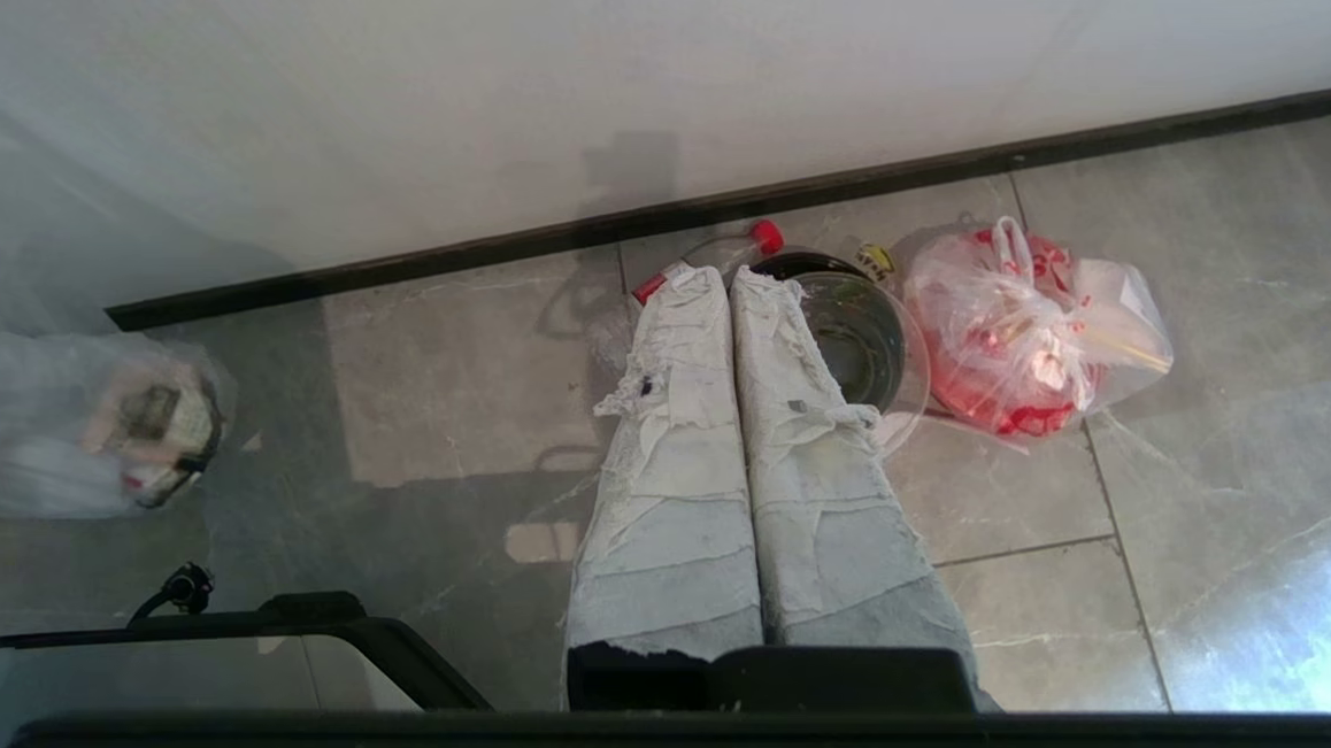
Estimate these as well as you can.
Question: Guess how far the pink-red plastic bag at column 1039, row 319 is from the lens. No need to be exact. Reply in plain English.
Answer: I'd say 61 centimetres.

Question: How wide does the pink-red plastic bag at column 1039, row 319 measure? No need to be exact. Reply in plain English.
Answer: Maybe 19 centimetres.

